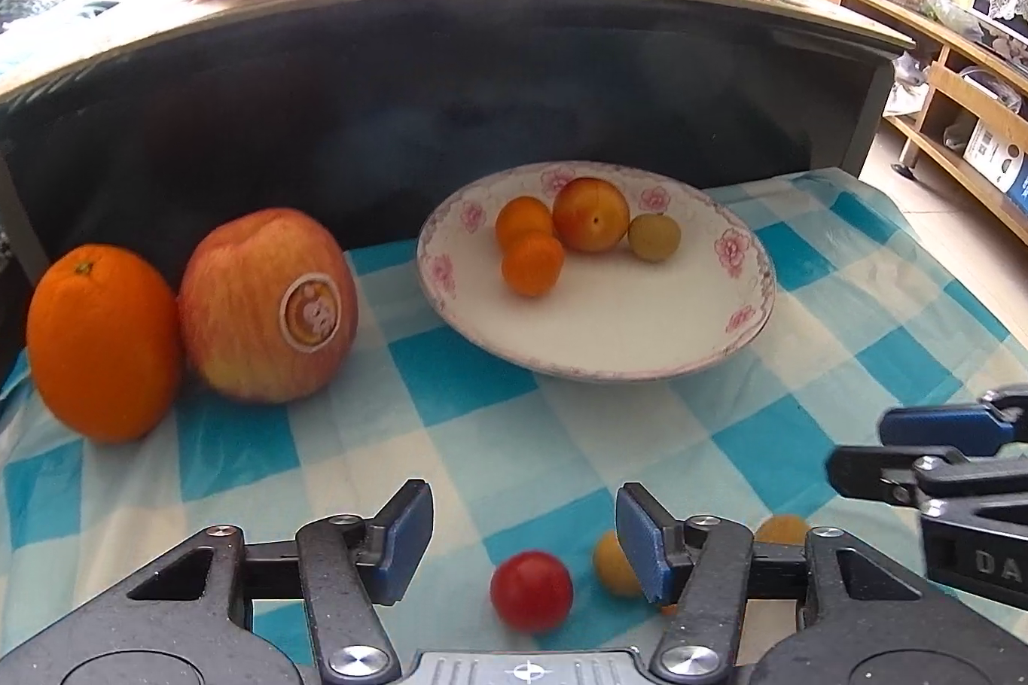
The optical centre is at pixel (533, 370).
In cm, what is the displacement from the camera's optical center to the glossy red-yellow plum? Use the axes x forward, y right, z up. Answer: (29.3, 3.2, 8.1)
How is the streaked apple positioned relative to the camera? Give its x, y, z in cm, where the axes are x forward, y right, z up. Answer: (18.8, -9.6, 2.2)
